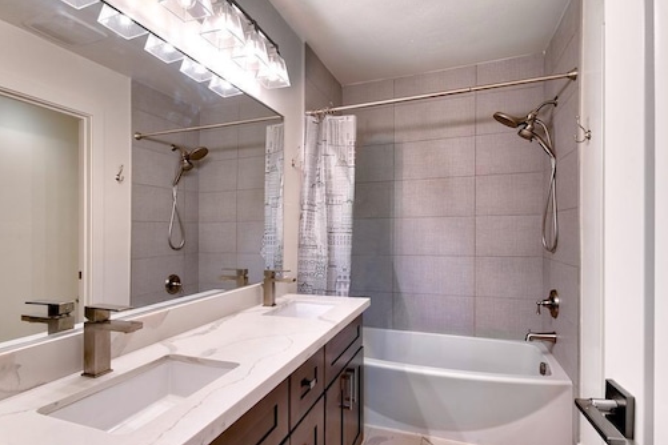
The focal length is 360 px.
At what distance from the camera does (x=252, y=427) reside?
2.82ft

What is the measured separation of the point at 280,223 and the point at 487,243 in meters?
1.65

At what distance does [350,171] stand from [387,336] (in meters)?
1.39

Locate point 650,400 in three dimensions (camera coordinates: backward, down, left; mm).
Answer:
(-530, 248, -434)

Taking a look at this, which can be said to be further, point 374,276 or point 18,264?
point 374,276

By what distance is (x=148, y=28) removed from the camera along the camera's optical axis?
1.25 m

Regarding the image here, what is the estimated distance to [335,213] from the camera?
2.48 meters

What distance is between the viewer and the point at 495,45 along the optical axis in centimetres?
265

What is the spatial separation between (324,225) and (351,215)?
0.22 meters

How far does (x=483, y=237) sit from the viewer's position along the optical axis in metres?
2.85

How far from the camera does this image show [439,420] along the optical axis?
2174 mm

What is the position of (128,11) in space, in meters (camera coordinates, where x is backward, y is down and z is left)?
(-1.18, -0.70, 0.68)

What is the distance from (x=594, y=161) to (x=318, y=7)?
64.4 inches

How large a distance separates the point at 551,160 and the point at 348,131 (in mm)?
1333

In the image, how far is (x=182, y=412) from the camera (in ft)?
2.30

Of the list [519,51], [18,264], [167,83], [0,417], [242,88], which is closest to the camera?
[0,417]

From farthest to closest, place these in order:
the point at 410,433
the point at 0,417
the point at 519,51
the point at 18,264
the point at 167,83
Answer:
1. the point at 519,51
2. the point at 410,433
3. the point at 167,83
4. the point at 18,264
5. the point at 0,417

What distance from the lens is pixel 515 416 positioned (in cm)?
206

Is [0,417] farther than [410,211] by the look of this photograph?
No

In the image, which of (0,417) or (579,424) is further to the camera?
(579,424)

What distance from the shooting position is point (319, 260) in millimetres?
2331

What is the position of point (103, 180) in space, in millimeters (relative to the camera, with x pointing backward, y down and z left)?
(-1111, -133, 737)

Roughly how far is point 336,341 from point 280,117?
132cm
